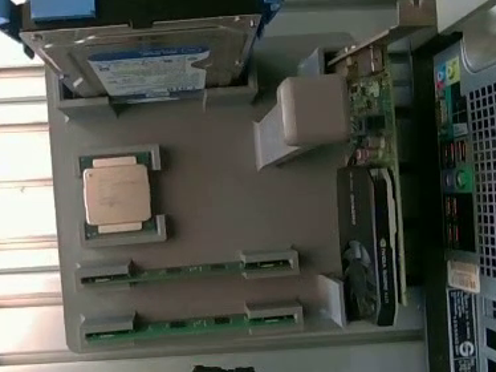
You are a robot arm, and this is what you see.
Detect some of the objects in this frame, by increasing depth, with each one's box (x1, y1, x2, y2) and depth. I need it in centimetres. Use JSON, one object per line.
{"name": "hard drive", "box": [337, 167, 399, 326], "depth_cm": 29.6}
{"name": "CPU processor", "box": [82, 157, 151, 232], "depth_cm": 34.5}

